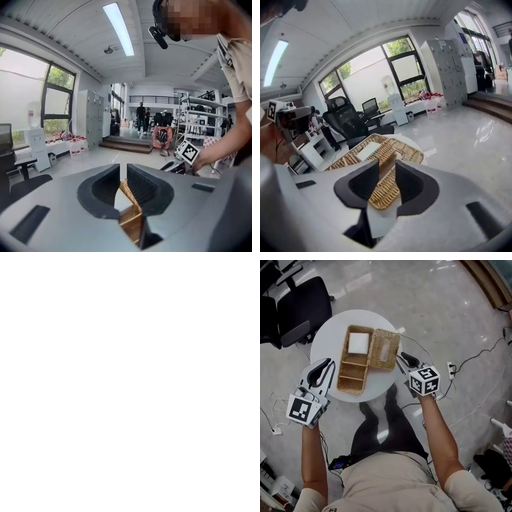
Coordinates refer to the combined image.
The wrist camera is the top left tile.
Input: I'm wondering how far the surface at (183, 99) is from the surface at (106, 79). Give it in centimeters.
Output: 321.9 centimeters
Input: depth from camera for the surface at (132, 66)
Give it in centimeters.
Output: 218.1 centimeters
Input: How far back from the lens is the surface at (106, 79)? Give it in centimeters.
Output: 299.2 centimeters
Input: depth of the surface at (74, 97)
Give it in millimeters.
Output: 2034 millimeters
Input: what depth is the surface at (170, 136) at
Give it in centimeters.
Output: 213.9 centimeters
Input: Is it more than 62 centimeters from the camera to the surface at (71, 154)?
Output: yes
